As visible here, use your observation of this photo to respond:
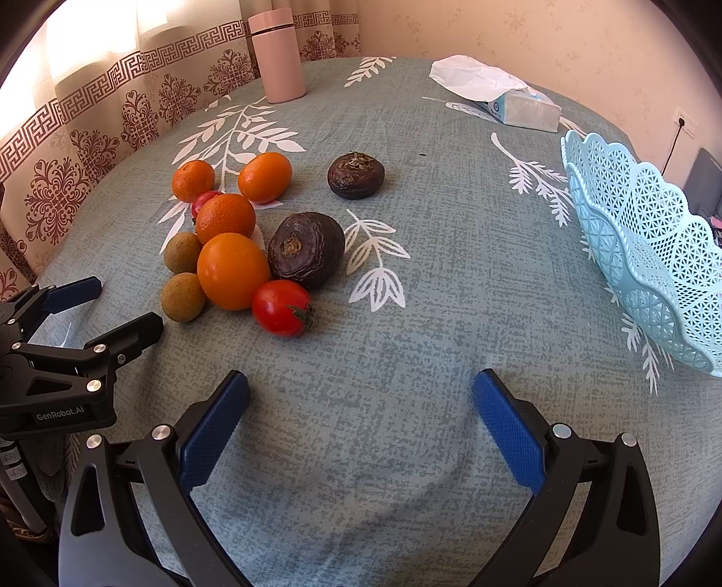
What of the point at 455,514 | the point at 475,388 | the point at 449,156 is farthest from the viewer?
the point at 449,156

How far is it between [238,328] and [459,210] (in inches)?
5.92

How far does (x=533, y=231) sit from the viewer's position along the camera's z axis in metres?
0.154

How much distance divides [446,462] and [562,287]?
0.116 metres

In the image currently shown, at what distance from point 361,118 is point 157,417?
0.315 meters

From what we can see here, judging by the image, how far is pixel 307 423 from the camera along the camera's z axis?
0.102 metres

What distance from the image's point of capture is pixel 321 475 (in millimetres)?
88

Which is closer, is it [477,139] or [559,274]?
[559,274]

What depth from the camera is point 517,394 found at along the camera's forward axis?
0.101 m

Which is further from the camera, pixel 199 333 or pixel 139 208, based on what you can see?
pixel 139 208

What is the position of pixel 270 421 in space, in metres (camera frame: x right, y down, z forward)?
(-0.036, 0.051, 0.102)

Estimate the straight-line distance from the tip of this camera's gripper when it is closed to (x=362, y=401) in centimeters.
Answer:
2.4

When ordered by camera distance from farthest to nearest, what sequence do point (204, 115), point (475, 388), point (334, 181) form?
point (204, 115), point (334, 181), point (475, 388)

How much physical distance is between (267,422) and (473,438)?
0.083 metres

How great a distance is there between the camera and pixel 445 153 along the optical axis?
0.210m

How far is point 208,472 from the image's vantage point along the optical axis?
0.211 ft

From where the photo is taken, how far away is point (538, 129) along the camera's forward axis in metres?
0.246

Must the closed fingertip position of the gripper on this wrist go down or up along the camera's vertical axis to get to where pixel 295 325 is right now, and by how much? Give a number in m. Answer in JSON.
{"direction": "up", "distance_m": 0.024}

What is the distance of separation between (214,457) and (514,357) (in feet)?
0.417

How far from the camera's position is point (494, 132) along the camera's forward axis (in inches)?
9.16

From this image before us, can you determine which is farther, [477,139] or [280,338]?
[477,139]

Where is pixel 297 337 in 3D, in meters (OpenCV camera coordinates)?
(-0.028, 0.019, 0.125)

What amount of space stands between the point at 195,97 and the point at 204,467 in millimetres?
682

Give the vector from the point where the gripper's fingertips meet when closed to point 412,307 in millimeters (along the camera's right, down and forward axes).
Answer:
(25, -31, 2)

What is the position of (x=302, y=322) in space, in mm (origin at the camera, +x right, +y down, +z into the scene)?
(-23, 11, 115)

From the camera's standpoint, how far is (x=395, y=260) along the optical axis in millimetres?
147

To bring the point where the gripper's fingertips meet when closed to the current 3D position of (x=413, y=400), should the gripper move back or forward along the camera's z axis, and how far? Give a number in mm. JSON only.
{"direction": "back", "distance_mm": 24}
